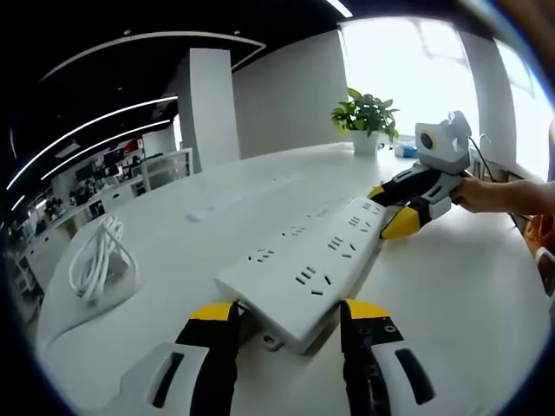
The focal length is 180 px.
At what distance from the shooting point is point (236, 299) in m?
0.108

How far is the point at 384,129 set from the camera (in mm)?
742

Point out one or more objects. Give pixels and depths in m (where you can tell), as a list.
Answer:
- white desk (451, 295)
- long white power strip (303, 261): 0.126 m
- potted plant (365, 117): 0.724 m

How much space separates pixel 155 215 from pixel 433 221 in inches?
20.74

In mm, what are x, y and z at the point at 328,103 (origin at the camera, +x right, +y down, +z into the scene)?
(556, -1506, 2012)

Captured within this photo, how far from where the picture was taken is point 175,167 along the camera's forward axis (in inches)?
48.62

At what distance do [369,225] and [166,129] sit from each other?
630.8 centimetres

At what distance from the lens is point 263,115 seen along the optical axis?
2.700m

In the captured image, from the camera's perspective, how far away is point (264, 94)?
2.500 meters

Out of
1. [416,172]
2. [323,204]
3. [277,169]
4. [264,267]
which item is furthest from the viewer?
[277,169]

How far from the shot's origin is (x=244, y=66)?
2398 millimetres

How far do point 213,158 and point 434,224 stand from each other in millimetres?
2757

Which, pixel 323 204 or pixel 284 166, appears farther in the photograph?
pixel 284 166

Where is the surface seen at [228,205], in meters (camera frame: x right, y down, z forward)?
(-0.107, -0.024, 0.332)

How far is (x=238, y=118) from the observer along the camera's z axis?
9.967ft

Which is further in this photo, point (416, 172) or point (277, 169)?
point (277, 169)

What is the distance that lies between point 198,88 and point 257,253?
110.92 inches

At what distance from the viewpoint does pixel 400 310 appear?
0.105 metres
